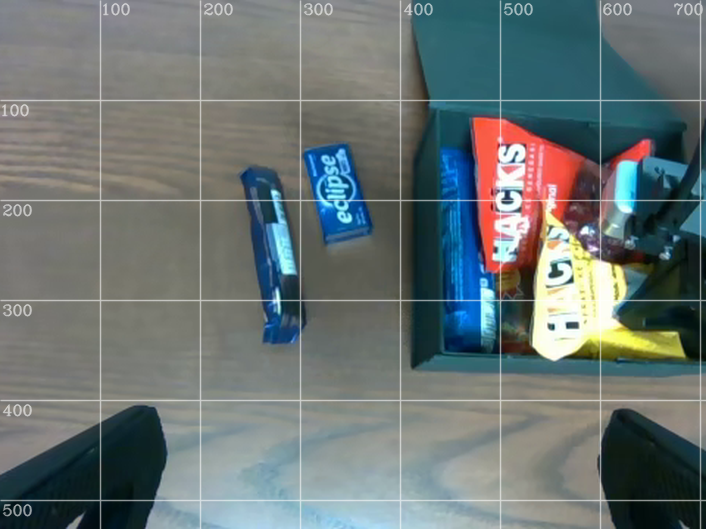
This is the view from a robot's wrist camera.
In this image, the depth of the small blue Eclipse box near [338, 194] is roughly 378mm.
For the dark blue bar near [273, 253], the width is 30mm.
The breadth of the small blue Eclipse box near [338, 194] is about 37mm.
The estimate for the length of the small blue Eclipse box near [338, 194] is 80mm.
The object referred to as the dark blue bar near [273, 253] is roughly 139mm long.
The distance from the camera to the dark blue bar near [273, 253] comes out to 350mm.
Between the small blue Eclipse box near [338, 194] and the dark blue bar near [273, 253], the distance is 71mm.
